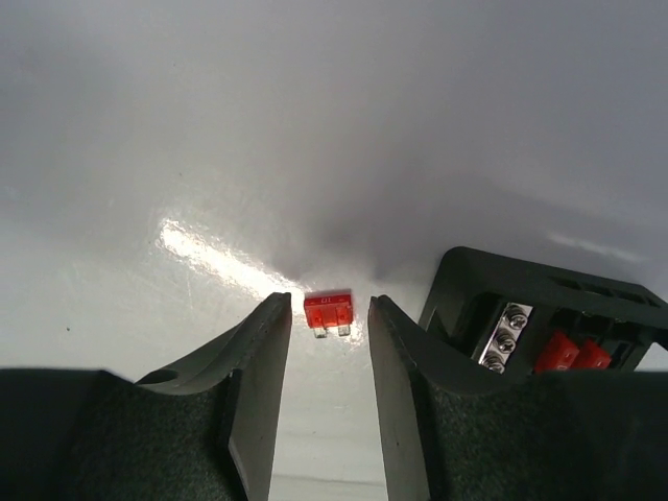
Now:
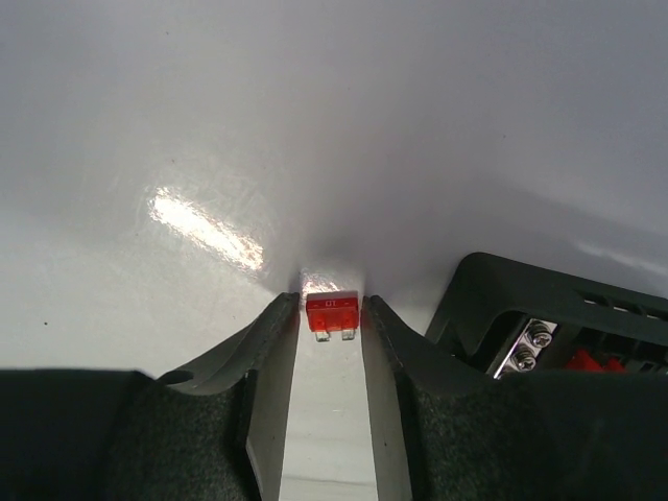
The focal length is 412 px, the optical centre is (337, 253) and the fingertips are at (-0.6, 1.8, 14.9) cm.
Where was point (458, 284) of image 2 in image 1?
[442, 276]
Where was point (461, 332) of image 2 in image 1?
[445, 320]
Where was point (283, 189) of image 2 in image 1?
[278, 196]
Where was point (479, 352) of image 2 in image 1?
[464, 338]
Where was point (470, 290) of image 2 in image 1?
[451, 280]
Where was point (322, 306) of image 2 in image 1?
[318, 303]
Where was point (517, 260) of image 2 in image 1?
[494, 252]
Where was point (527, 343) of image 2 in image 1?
[506, 327]
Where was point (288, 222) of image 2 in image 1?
[285, 226]
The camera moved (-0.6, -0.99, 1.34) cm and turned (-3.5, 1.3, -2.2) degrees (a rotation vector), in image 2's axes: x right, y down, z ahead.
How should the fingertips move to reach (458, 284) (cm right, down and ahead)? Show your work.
Match in image 1: (442, 276)
Lens distortion: small
Without the rotation = (442, 276) rotated by (3.5, -1.3, 2.2) degrees = (431, 255)
Shift in y = 255 - 284 = -29 px
Pixels from centre = 255 - 253 = 2 px
Depth = (focal length × move down - pixels from centre × move ahead) / shift = (412 × (-0.99) - 2 × 1.34) / (-29) = (-407.88 - 2.68) / (-29) = -410.56 / (-29) = 14.2 cm
Right of the camera = (x - centre x) × depth / focal length = (458 - 337) × 14.2 / 412 = 4.2 cm
Down from the camera = (y - centre y) × depth / focal length = (284 - 253) × 14.2 / 412 = 1.1 cm
From the fingertips = (right, down, depth) - fingertips = (4.2, 1.1, 14.2) - (-0.6, 1.8, 14.9) = (4.8, -0.7, -0.7) cm
Between the fingers? maybe
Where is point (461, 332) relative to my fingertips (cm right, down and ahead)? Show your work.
Match in image 1: (445, 320)
Lens distortion: small
Without the rotation = (445, 320) rotated by (3.5, -1.3, 2.2) degrees = (432, 298)
Shift in y = 298 - 332 = -34 px
Pixels from centre = 298 - 253 = 45 px
Depth = (focal length × move down - pixels from centre × move ahead) / shift = (412 × (-0.99) - 45 × 1.34) / (-34) = (-407.88 - 60.3) / (-34) = -468.18 / (-34) = 13.8 cm
Right of the camera = (x - centre x) × depth / focal length = (461 - 337) × 13.8 / 412 = 4.2 cm
Down from the camera = (y - centre y) × depth / focal length = (332 - 253) × 13.8 / 412 = 2.6 cm
From the fingertips = (right, down, depth) - fingertips = (4.2, 2.6, 13.8) - (-0.6, 1.8, 14.9) = (4.8, 0.8, -1.1) cm
Between the fingers? maybe
